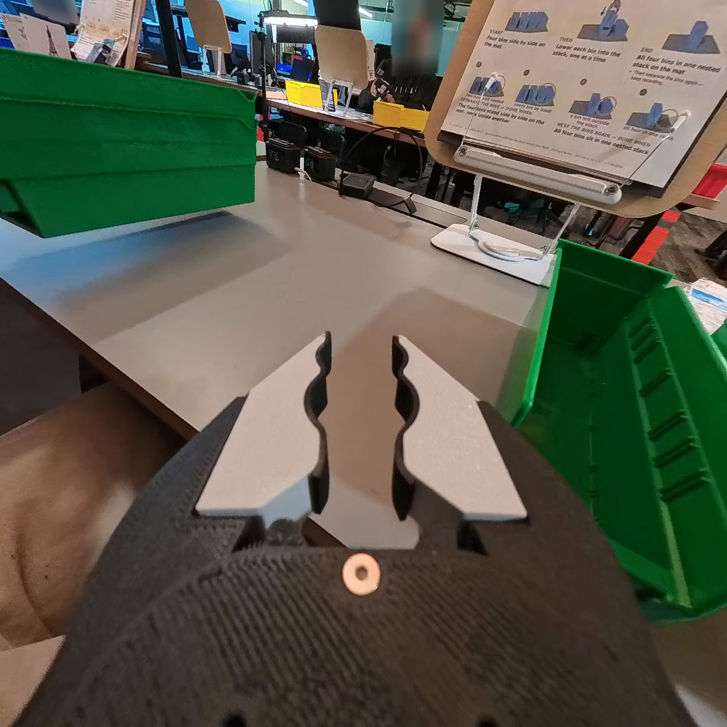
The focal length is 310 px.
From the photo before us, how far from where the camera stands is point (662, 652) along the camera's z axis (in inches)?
6.25

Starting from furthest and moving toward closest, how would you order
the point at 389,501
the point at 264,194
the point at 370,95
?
the point at 370,95 → the point at 264,194 → the point at 389,501

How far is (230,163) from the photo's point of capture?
1.310ft

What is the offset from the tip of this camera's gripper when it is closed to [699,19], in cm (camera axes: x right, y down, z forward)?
(35.4, -34.7, 16.8)

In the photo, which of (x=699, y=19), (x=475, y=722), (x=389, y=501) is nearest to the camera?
(x=475, y=722)

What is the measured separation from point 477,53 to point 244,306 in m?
0.455

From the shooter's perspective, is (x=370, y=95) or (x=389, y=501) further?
(x=370, y=95)

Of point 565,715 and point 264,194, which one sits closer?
point 565,715

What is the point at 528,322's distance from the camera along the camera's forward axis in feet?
0.963

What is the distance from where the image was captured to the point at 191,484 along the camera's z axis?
68mm

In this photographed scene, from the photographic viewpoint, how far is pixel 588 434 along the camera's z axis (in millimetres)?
263

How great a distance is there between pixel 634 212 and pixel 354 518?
476 millimetres

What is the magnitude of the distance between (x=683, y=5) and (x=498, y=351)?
1.369 feet

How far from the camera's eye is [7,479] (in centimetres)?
25.6

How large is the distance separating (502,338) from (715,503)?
0.232 meters

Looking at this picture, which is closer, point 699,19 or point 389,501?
point 389,501

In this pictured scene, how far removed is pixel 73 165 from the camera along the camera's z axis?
275 millimetres

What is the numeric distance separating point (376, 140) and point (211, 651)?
7.440 feet

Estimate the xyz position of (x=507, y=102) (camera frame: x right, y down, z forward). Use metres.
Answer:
(0.188, -0.341, 0.399)

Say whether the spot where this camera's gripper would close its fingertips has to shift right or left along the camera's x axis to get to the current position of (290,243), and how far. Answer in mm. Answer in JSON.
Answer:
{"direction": "left", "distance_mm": 108}

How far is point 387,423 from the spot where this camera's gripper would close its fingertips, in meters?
0.108

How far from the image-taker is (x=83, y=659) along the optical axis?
44 millimetres

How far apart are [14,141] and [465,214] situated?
716 mm

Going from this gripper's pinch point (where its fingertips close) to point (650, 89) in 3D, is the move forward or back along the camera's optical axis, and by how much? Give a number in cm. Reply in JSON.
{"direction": "forward", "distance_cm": 19.0}

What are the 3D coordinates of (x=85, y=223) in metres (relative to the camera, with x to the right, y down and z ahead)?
(-0.278, -0.139, 0.304)

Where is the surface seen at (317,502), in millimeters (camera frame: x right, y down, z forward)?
(-12, 35, 76)

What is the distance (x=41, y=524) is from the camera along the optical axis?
24.7 centimetres
